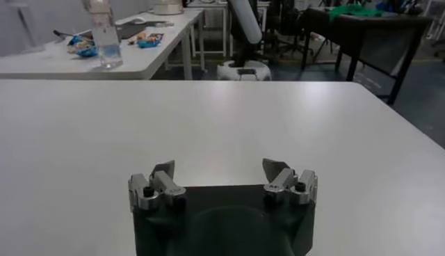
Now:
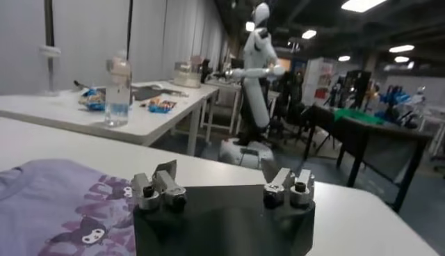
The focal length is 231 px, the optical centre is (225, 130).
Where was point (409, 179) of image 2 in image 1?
[405, 69]
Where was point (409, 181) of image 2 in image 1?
[405, 72]
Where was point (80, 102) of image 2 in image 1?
[69, 52]
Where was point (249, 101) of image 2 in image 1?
[238, 17]
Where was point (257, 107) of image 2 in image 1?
[247, 23]
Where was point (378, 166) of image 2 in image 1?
[375, 62]
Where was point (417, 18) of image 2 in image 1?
out of view
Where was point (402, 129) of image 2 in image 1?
[403, 17]
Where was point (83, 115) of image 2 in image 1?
[78, 63]
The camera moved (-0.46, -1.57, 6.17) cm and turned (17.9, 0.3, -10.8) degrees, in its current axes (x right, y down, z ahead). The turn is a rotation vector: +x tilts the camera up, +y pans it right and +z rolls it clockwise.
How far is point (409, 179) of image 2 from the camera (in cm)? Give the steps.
In image 1: (405, 69)
Lens distortion: small
Without the rotation = (405, 69) rotated by (-17.9, -0.3, 10.8) degrees = (403, 176)
Parallax in x = 403 − 409 = -6 px, too small to triangulate
Depth ≈ 199.1 cm
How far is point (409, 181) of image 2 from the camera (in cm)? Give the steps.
In image 1: (405, 72)
Lens distortion: small
Without the rotation = (405, 72) rotated by (-17.9, -0.3, 10.8) degrees = (403, 179)
Parallax in x = 403 − 409 = -6 px, too small to triangulate
Depth ≈ 199.8 cm
